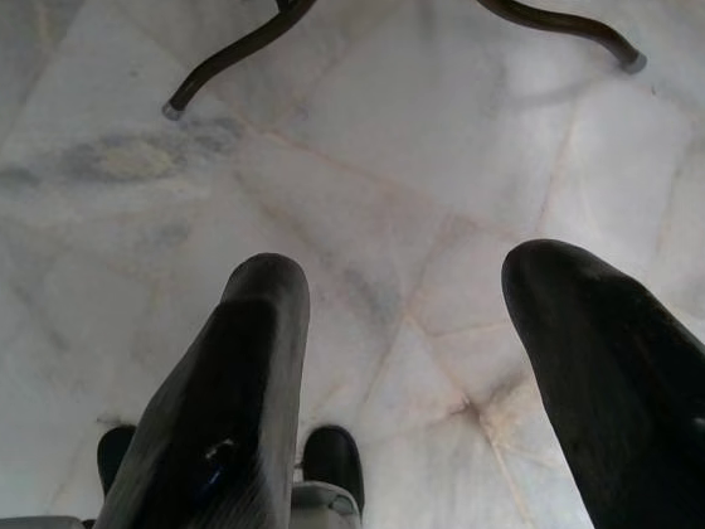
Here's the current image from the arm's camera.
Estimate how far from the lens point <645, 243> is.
63.3 cm.
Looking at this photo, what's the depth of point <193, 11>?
72.5 cm.
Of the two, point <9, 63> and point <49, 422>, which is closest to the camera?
Point <49, 422>.
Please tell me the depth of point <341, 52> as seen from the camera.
69.5 cm.
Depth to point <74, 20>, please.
76.0 cm.
